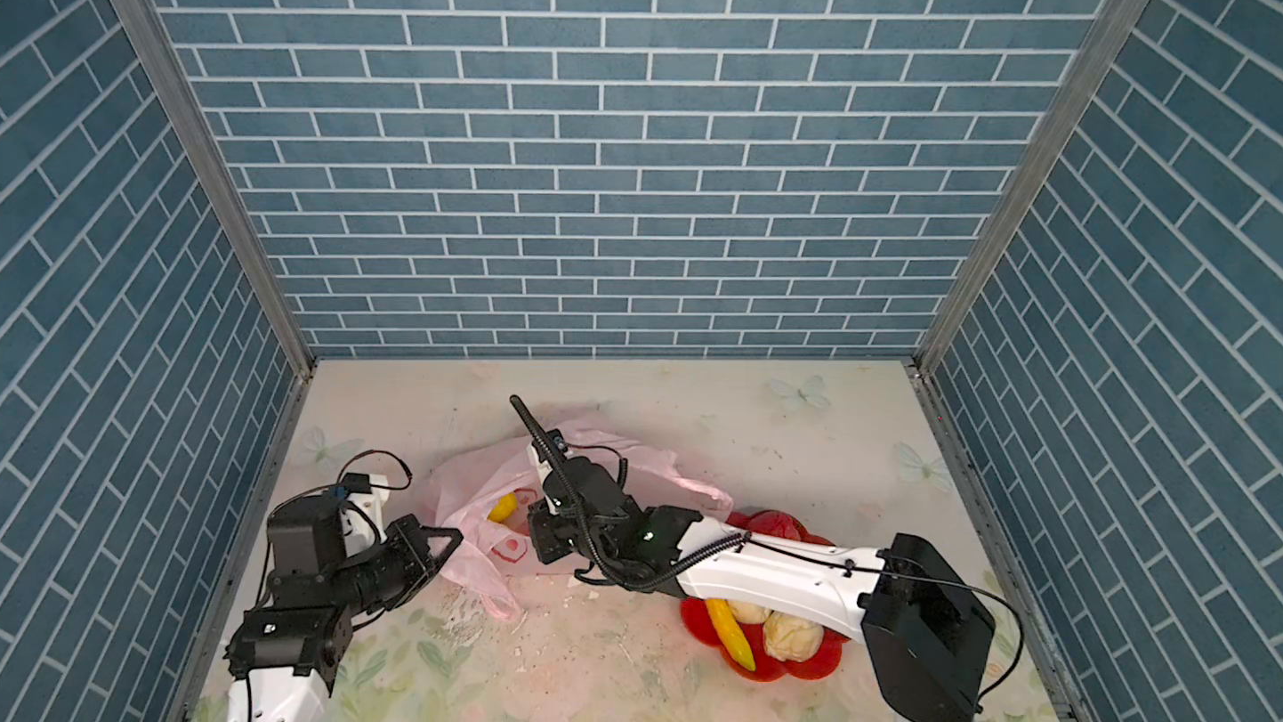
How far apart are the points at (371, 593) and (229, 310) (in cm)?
62.1
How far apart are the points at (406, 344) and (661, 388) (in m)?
0.493
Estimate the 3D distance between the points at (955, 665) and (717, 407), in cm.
71.4
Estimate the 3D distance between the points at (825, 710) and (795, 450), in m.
0.426
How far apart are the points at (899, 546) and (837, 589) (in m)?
0.061
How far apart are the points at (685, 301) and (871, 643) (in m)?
0.792
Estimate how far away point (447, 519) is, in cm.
76.8
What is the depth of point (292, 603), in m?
0.585
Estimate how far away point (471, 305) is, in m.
1.180
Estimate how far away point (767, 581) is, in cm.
54.3
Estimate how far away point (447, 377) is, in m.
1.213
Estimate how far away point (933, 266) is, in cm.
111.6
